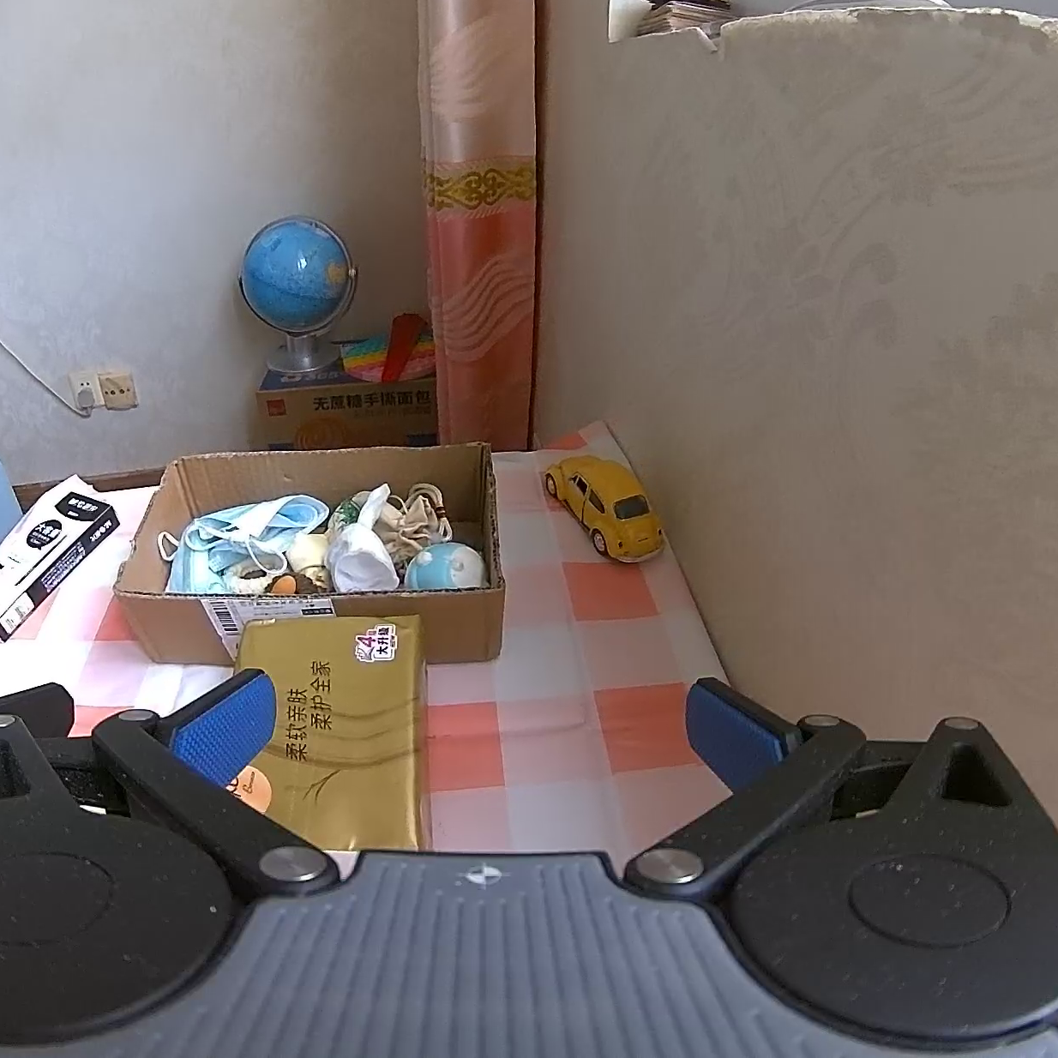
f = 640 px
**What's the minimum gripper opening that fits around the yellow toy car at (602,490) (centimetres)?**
5.2 centimetres

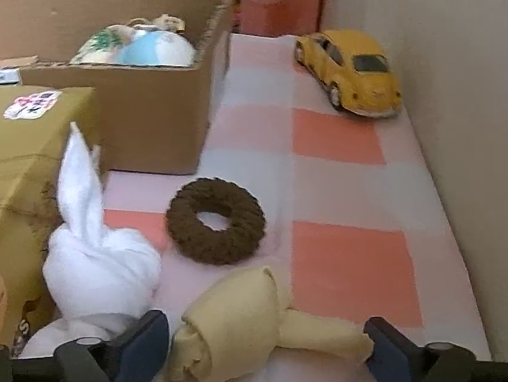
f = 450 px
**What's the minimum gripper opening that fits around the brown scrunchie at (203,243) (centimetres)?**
4.4 centimetres

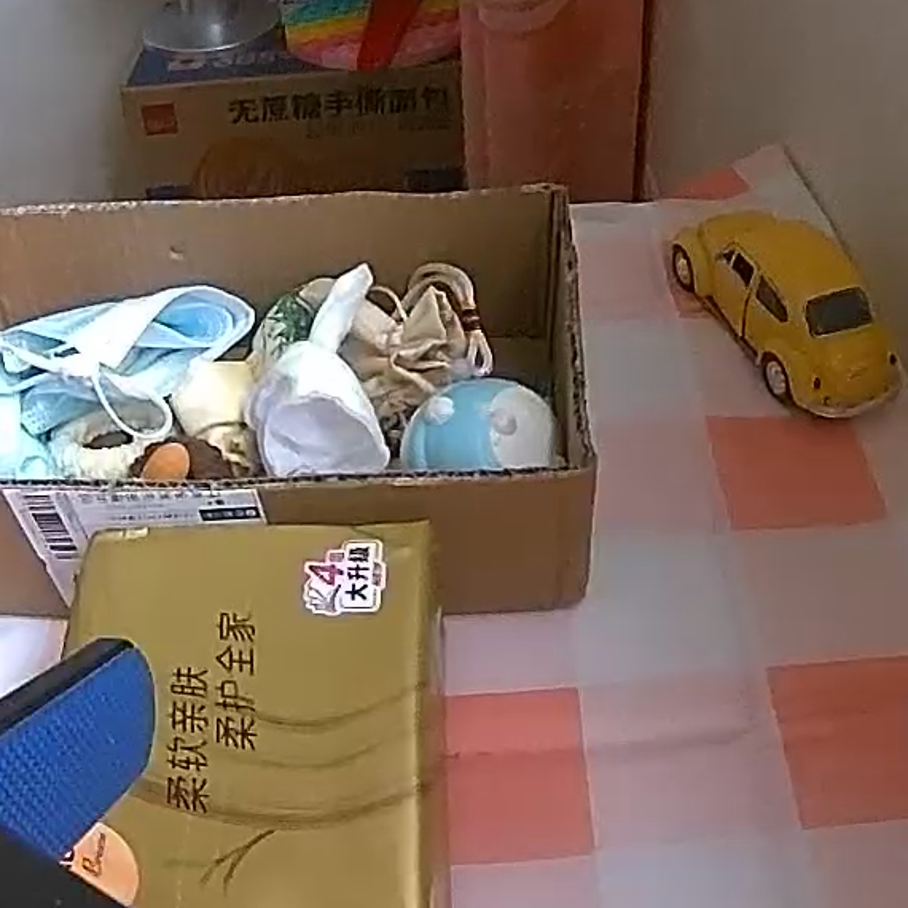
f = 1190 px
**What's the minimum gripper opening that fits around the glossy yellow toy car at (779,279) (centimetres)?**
5.0 centimetres

